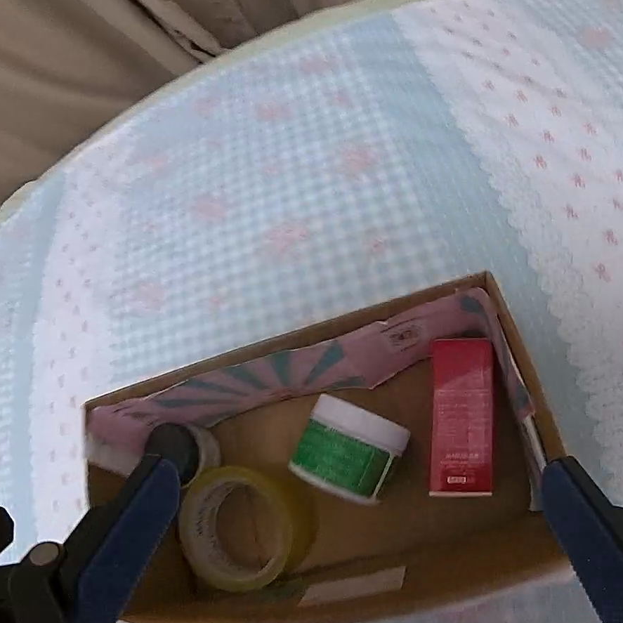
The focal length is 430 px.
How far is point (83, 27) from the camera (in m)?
0.465
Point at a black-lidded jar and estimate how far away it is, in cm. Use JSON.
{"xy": [175, 444], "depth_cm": 30.4}
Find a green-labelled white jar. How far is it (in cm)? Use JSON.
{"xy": [347, 448], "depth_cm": 25.2}
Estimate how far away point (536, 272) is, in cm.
31.8
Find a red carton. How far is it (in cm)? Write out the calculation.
Position in the image: (461, 416)
Opposite edges: (431, 417), (493, 418)
Apparent size = √((493 − 431)² + (418 − 417)²) = 62 px
Actual size ≈ 3.9 cm
Depth = focal length × actual size / apparent size = 430 × 3.9 / 62 = 27.0 cm
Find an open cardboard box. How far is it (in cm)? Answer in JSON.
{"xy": [495, 568], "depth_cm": 19.2}
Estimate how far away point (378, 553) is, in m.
0.277
